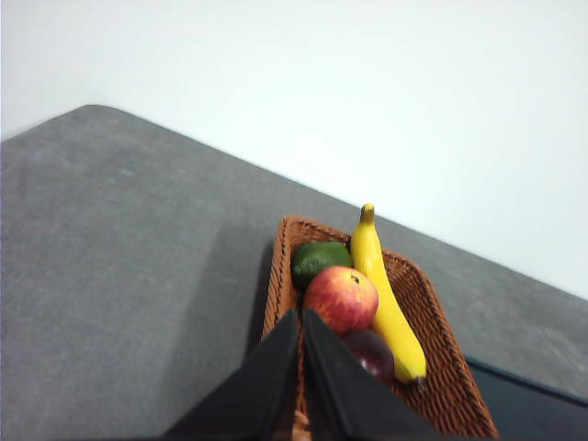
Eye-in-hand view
Q1. how should u move the fingers to reach the brown wicker basket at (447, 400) (side, height, depth)
Round it.
A1. right: 13 centimeters, down: 20 centimeters, forward: 18 centimeters

Q2. how should u move the fingers to reach the banana (side, height, depth)
Round it.
A2. right: 9 centimeters, down: 17 centimeters, forward: 25 centimeters

